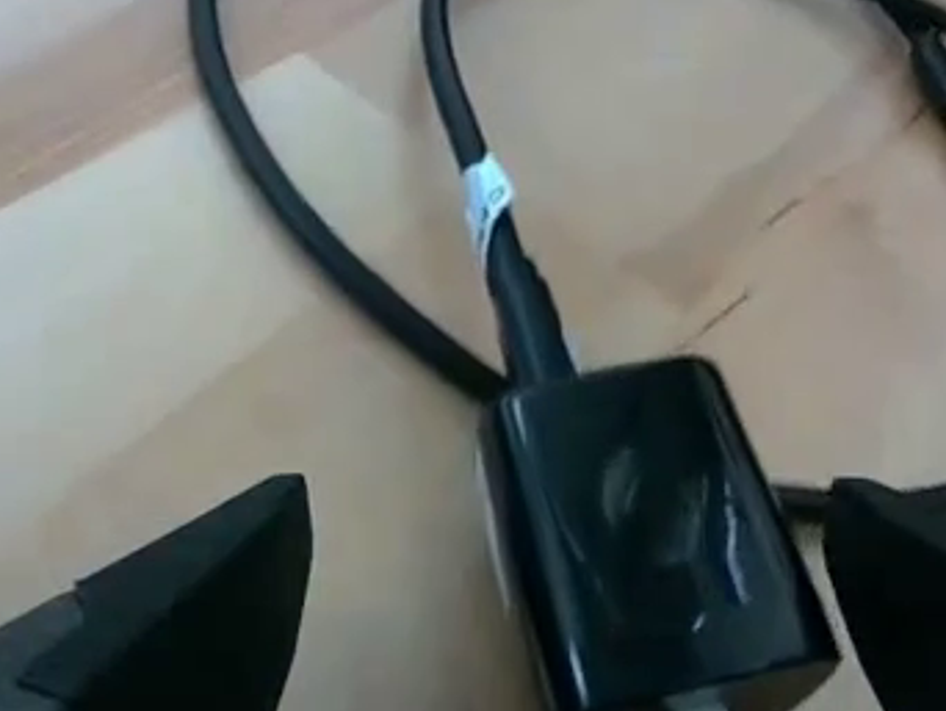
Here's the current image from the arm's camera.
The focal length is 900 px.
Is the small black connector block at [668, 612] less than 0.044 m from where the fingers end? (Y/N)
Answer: Y
